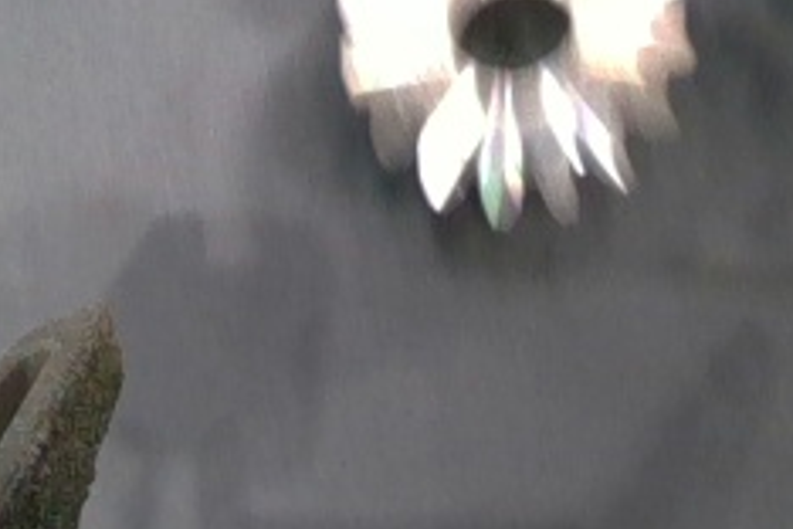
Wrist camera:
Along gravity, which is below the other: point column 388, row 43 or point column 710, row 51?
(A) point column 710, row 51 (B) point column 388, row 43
A
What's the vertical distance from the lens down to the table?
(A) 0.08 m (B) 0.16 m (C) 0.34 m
B
